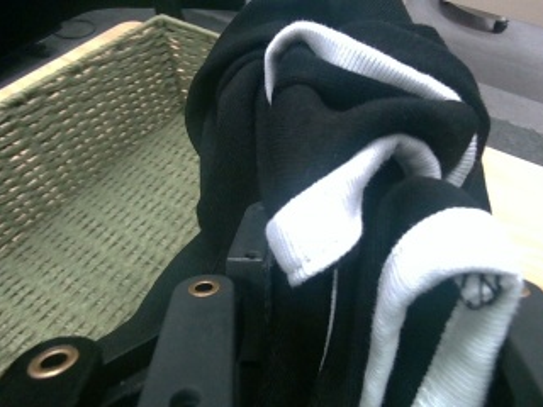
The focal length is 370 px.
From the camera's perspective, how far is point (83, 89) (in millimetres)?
353

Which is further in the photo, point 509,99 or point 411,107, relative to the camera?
point 509,99

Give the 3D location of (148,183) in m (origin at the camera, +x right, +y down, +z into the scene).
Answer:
(-0.128, -0.020, 0.398)

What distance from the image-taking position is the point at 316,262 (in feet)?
0.230

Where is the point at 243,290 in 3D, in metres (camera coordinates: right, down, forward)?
(-0.006, 0.018, 0.077)

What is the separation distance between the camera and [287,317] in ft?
0.260

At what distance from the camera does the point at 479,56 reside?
62.33 inches

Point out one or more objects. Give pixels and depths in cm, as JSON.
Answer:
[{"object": "basket wall", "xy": [46, 160], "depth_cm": 35.0}]

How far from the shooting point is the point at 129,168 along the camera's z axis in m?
0.413

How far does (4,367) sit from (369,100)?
342 mm

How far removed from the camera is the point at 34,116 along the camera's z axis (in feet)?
1.064

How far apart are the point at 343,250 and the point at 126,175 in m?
0.378

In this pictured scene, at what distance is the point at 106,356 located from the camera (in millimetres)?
65

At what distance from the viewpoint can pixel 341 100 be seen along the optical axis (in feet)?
0.272

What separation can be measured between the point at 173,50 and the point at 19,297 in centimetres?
28.3

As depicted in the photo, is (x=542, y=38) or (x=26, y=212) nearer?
(x=26, y=212)

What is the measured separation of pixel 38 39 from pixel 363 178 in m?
1.989

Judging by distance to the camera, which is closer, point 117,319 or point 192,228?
point 117,319
